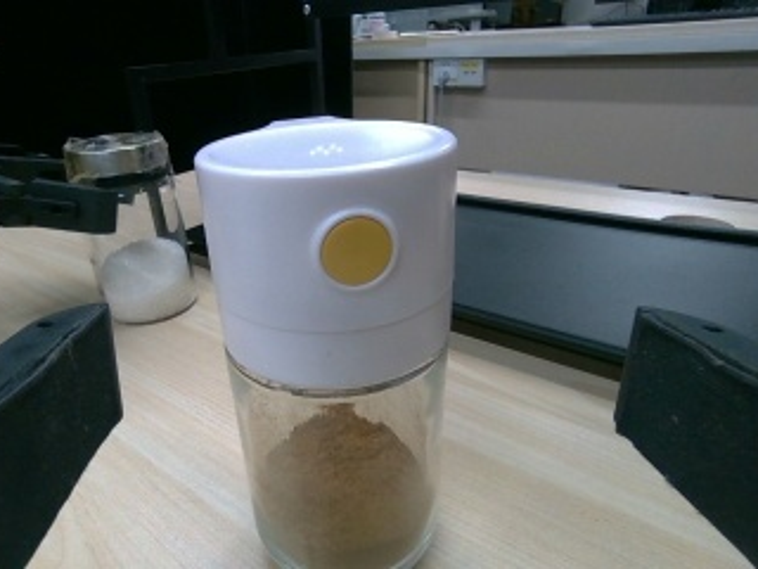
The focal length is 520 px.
Query: Considering only width, is the plain yellow button seen at [356, 250] too wide to pass between fingers opened to 0.037m?
Result: no
Query: Could you work out how the spice jar seen at [332, 356] must move to reach the plain yellow button seen at [356, 250], in terms of the camera's left/right, up/down and forward/back?
Result: 0.005m to the right; 0.025m up; 0.012m back
